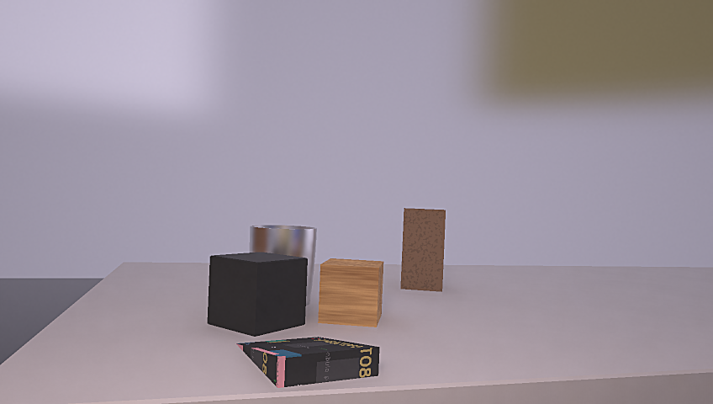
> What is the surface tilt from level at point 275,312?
Around 90 degrees.
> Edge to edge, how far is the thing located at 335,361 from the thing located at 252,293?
Around 0.013 metres.
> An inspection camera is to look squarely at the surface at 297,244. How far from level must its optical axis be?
Around 1 degree.
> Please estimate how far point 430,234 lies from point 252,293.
Around 0.307 metres.
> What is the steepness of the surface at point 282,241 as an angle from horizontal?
Around 89 degrees.
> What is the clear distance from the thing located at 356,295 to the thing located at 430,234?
Around 0.162 metres.
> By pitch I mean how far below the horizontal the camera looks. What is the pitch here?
Around 0 degrees.
